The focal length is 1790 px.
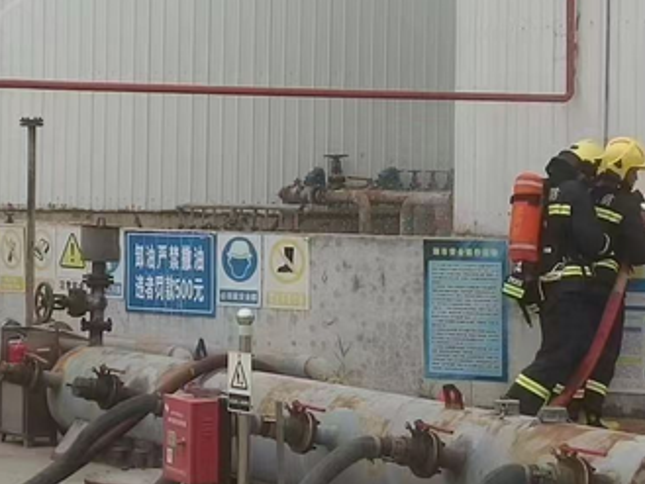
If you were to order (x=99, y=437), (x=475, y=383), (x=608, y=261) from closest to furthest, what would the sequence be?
(x=99, y=437) → (x=608, y=261) → (x=475, y=383)

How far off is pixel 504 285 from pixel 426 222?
5715 millimetres

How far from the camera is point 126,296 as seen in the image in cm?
1383

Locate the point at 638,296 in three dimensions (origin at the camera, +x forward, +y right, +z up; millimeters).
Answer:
(11226, 1970, -341)

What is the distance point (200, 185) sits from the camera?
738 inches

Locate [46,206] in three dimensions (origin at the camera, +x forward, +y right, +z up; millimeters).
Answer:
(18894, -2923, 373)

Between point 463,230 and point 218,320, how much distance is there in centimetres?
219

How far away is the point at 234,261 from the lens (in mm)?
13196

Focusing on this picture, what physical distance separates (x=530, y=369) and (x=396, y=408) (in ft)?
5.99

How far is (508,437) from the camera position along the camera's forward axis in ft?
25.3

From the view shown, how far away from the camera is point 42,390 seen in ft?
36.1

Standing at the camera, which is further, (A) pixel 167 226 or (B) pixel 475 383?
(A) pixel 167 226

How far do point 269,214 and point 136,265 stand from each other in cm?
467

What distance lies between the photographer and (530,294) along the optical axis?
10.3 m

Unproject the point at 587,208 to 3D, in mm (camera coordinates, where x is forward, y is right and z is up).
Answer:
(9974, 1472, 186)

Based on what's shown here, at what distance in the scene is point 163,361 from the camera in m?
10.1

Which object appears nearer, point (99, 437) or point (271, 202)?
point (99, 437)

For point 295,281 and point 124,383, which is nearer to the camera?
point 124,383

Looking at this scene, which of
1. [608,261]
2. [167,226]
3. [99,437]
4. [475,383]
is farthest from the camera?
[167,226]

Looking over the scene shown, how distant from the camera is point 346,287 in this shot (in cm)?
1268

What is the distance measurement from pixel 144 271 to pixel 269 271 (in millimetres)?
1168

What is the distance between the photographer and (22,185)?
1897 centimetres

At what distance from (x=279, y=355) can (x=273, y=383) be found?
1.85 meters
